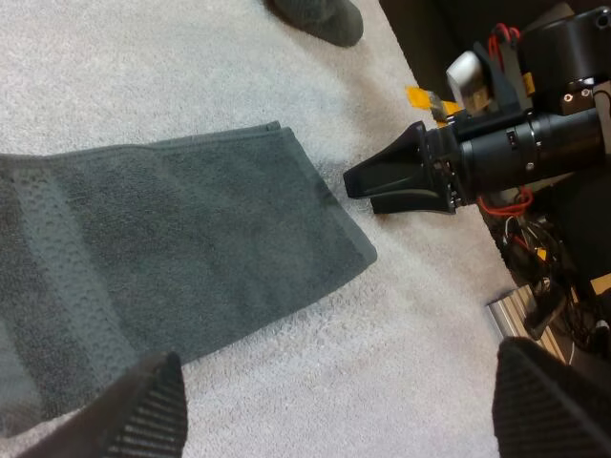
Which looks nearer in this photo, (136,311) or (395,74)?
(136,311)

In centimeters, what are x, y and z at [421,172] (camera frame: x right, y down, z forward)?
(7.5, -4.9, 42.3)

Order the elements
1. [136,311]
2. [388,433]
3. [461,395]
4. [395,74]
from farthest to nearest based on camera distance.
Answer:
1. [395,74]
2. [461,395]
3. [388,433]
4. [136,311]

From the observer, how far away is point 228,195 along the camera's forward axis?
1.364ft

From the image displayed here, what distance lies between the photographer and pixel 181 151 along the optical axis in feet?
1.328

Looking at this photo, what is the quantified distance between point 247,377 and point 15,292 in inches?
5.58

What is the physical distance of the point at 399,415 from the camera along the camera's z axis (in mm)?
441

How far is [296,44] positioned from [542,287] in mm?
850

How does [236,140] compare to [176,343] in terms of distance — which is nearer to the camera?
[176,343]

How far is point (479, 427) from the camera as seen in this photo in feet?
1.634

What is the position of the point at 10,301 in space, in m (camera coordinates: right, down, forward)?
(-0.153, 0.030, 0.292)

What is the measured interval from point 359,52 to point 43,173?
0.391 metres

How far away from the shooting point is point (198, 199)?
1.299ft

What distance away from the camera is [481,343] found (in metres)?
0.551

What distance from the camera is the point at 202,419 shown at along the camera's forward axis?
1.094ft

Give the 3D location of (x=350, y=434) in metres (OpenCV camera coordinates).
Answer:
(0.023, 0.134, 0.402)

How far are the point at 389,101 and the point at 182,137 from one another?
0.285 m

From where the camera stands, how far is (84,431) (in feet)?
0.236

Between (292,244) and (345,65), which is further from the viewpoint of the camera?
(345,65)

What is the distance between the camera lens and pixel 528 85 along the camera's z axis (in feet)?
1.361

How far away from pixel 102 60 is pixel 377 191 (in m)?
0.212

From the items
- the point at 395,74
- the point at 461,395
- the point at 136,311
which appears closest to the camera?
the point at 136,311

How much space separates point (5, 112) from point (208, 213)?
13.3 centimetres
